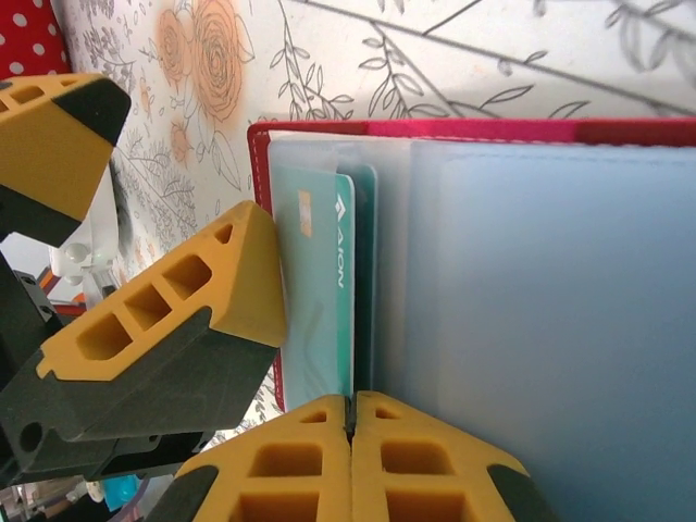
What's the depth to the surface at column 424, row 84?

8 cm

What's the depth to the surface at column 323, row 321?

10 cm

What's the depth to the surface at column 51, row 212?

18 cm

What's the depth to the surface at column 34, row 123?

15 cm

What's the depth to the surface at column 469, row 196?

7 cm

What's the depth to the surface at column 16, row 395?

9 cm

